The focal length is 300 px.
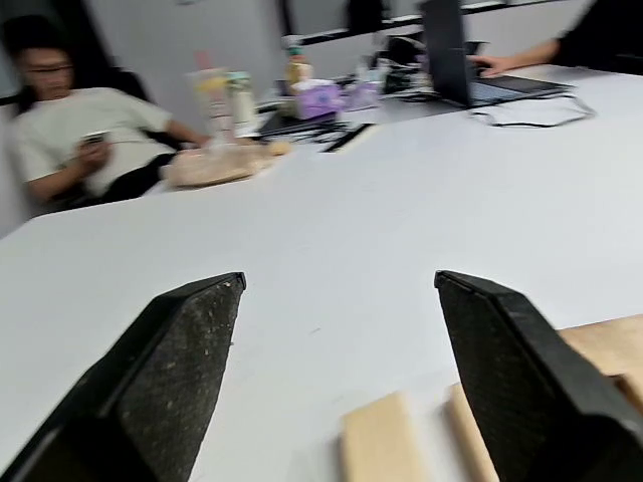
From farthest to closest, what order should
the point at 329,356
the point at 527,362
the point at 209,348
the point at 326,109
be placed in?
the point at 326,109, the point at 329,356, the point at 209,348, the point at 527,362

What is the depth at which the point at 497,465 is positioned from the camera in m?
0.066

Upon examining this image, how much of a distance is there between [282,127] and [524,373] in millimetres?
900

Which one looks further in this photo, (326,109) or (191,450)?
(326,109)

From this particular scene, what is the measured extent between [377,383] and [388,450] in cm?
5.1

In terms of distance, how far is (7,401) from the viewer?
8.61 inches

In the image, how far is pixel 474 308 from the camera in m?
0.073

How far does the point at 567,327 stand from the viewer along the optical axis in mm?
202

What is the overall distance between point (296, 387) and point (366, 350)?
2.07 inches

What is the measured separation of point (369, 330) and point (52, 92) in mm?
1344

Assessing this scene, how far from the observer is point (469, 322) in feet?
0.248

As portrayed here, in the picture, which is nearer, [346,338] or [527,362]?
[527,362]

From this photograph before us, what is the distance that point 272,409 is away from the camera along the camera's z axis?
186 millimetres

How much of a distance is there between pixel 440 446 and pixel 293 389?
90 mm

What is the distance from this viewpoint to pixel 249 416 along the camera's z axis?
18.4 centimetres

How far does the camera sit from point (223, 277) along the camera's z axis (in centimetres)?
9.0

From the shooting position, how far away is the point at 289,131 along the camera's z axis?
32.86 inches

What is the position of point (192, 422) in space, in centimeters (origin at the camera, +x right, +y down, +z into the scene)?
(-3.0, 3.6, 6.8)

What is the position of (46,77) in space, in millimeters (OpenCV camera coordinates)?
(-902, -584, 956)

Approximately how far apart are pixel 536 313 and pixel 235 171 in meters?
0.572

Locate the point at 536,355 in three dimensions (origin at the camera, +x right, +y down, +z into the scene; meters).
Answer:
(0.037, 0.017, 0.055)

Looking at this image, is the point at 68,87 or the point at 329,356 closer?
the point at 329,356

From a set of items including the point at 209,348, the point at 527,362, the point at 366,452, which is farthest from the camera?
the point at 366,452
